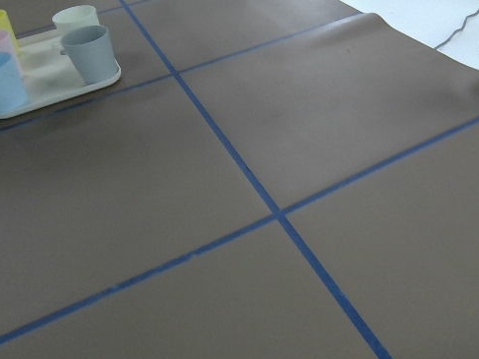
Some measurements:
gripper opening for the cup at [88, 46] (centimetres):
6.7
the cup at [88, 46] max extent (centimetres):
9.5
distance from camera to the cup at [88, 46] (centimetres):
72.8
